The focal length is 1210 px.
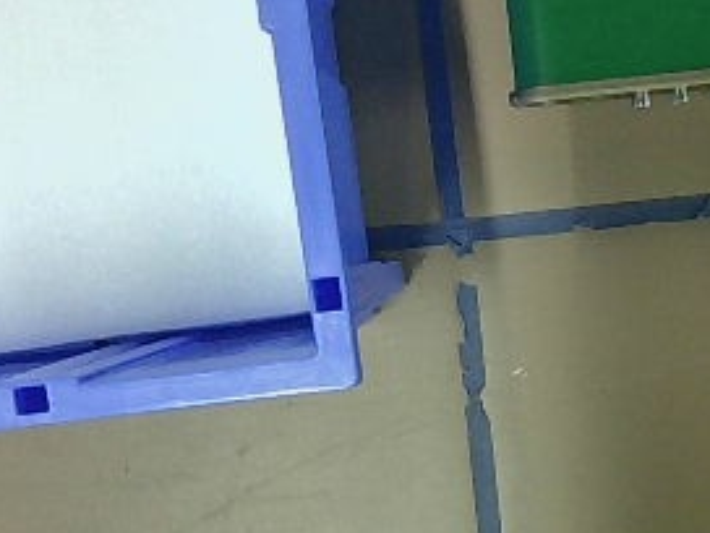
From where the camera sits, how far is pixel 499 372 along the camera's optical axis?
509 millimetres

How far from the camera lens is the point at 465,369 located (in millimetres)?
511

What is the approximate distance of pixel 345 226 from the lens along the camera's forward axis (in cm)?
45.9

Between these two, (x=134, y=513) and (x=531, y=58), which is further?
(x=134, y=513)

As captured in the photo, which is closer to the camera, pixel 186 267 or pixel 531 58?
pixel 531 58

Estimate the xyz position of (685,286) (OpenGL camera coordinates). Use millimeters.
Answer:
(137, -8, -493)

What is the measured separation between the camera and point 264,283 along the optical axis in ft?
1.635

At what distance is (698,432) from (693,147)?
120mm

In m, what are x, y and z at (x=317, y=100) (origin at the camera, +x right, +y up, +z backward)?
(-0.011, 0.052, -0.393)

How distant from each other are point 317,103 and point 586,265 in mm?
160

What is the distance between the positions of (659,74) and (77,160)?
0.769ft

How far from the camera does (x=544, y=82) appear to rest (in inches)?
17.04

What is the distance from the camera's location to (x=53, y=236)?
1.681 feet

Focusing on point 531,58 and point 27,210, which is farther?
point 27,210

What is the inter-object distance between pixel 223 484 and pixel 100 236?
117 mm

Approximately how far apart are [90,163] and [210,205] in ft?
0.166

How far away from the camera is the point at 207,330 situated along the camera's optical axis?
1.661ft

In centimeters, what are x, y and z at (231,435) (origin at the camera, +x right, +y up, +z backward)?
(-5.3, -7.3, -53.0)

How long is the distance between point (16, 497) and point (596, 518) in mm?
252

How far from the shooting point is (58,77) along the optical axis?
0.508 m

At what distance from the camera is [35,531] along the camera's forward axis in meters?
0.547
